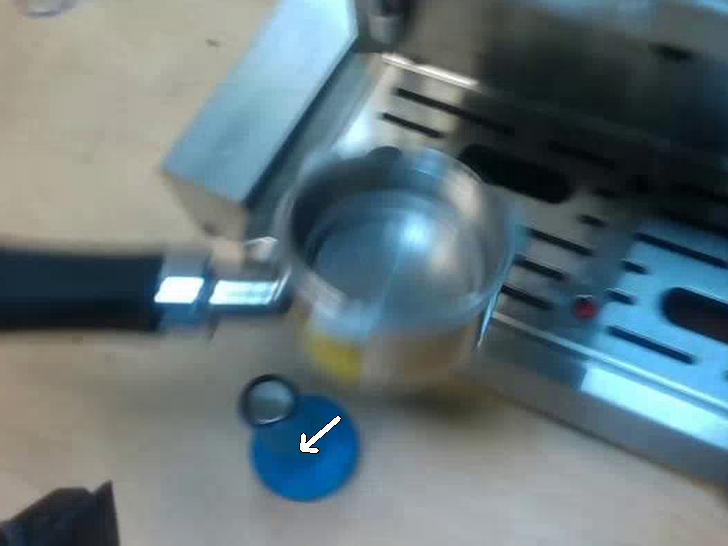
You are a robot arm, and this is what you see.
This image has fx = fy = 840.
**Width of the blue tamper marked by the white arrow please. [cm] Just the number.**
4.8

